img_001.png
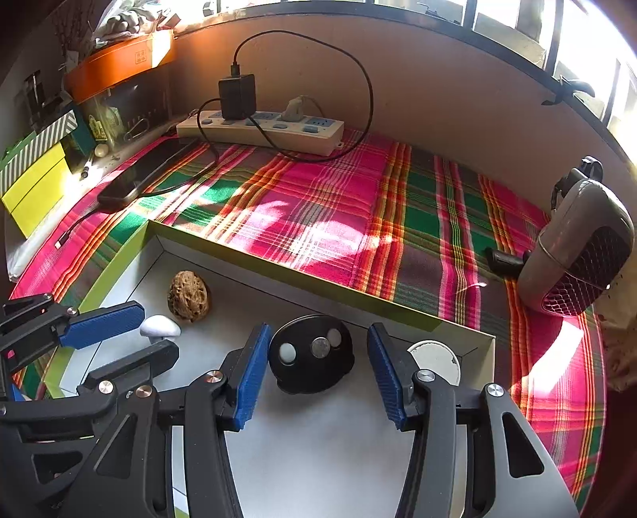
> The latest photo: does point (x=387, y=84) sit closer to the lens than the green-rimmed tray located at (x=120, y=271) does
no
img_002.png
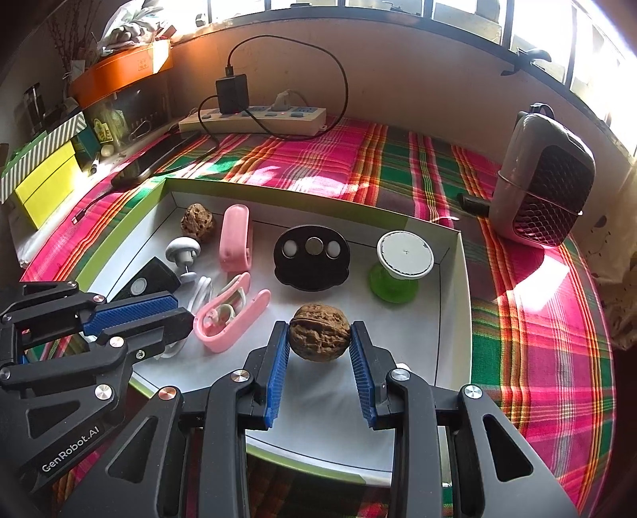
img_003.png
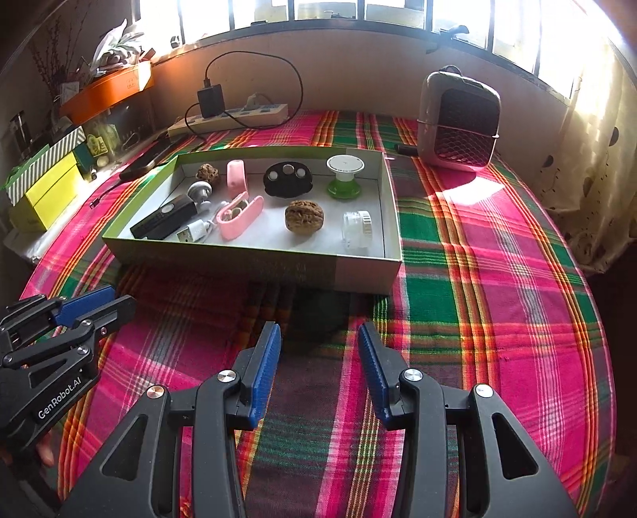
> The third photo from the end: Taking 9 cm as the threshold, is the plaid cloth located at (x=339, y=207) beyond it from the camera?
yes
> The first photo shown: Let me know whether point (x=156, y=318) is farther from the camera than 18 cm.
no
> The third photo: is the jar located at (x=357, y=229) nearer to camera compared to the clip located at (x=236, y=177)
yes
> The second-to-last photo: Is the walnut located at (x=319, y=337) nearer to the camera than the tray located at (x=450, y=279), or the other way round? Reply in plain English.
Should be the walnut.
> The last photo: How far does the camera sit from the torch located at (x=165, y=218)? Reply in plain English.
18.2 cm, roughly.
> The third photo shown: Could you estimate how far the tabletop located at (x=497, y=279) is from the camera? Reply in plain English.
I'd estimate 16.5 cm.
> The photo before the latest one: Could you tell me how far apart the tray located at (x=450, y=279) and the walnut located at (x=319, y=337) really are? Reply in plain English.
roughly 9.4 cm
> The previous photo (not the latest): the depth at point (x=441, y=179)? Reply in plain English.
25.6 cm, roughly.
